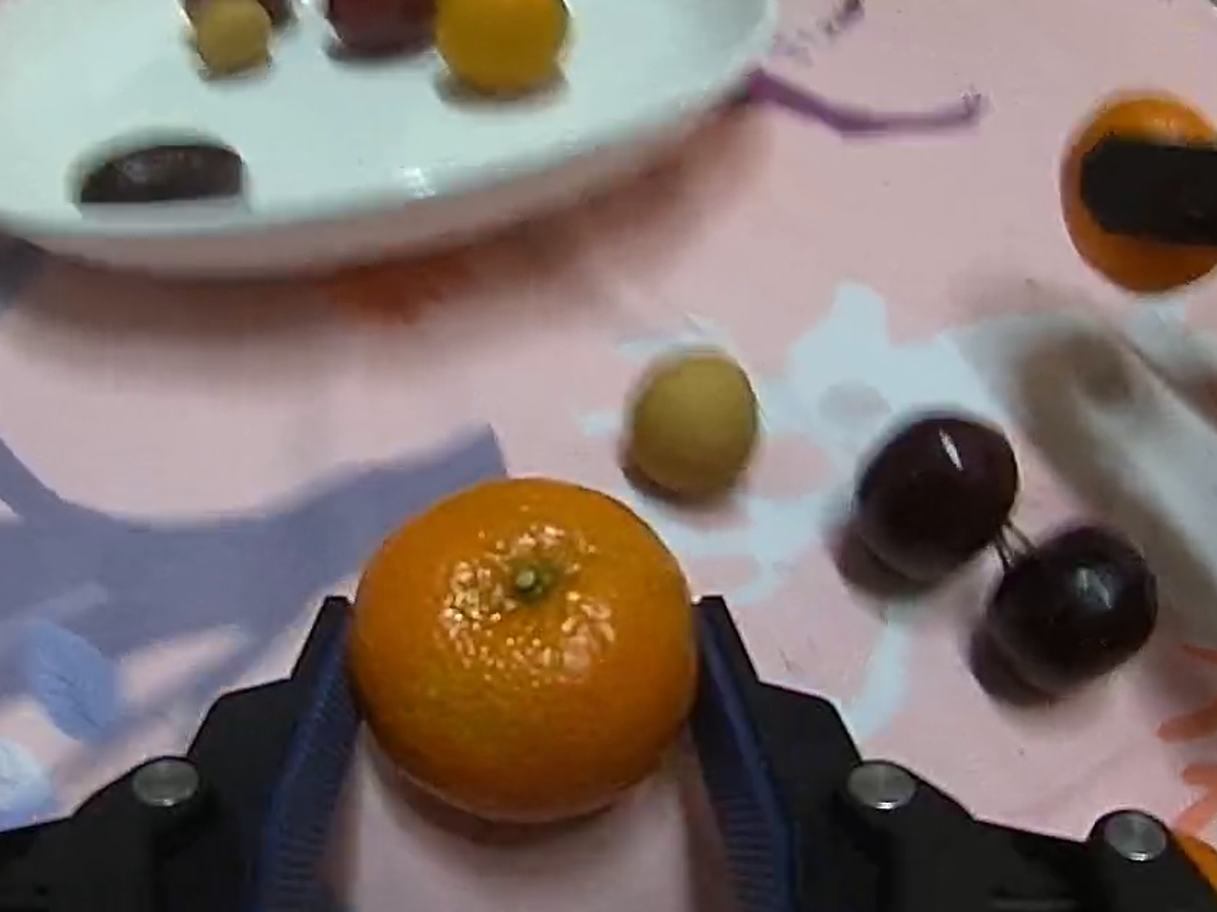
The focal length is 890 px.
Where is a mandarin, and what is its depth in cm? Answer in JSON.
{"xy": [524, 688], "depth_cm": 9.4}
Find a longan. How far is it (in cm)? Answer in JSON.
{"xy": [694, 426], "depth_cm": 14.6}
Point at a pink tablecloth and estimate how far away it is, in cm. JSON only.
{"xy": [89, 400], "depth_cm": 17.3}
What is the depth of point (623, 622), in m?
0.10
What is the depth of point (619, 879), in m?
0.11
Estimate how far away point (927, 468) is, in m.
0.13
